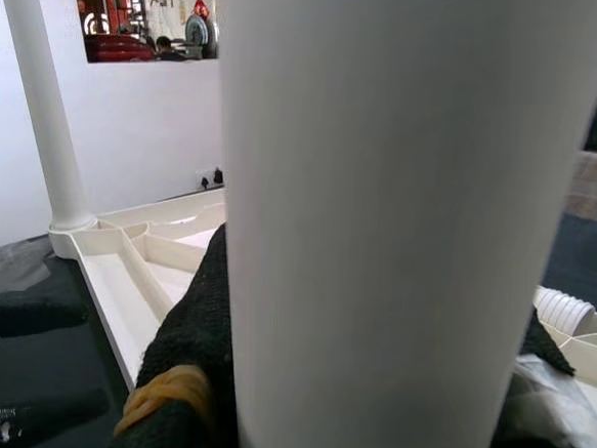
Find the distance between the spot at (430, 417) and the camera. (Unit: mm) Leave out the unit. 67
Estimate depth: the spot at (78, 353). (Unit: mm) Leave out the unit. 350
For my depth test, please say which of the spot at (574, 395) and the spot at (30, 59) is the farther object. spot at (30, 59)
